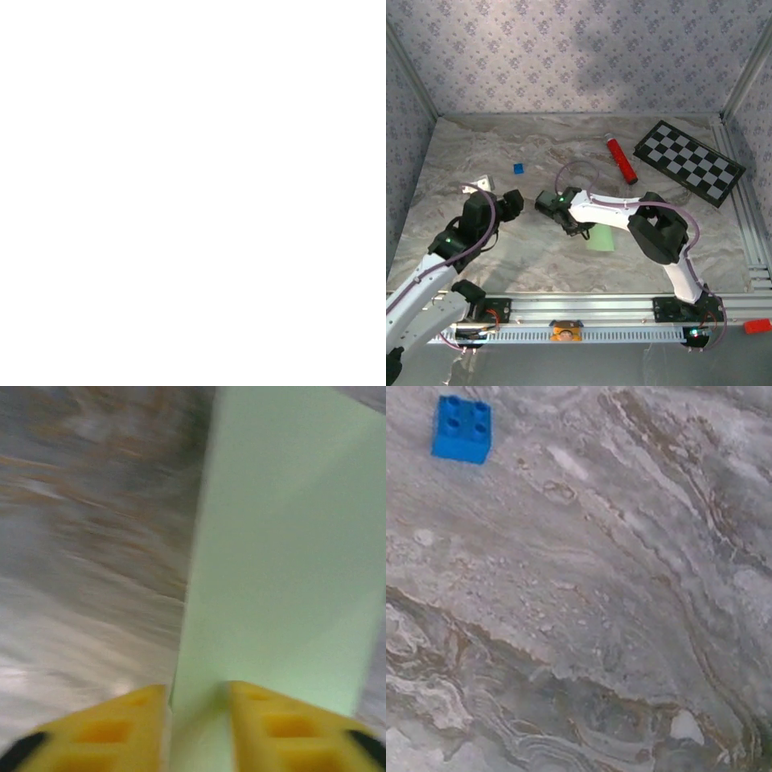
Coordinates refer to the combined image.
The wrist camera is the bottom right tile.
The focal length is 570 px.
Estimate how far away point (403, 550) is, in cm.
30.2
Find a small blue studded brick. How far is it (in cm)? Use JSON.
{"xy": [463, 430], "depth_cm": 33.0}
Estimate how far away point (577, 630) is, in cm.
32.0
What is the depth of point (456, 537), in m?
0.318
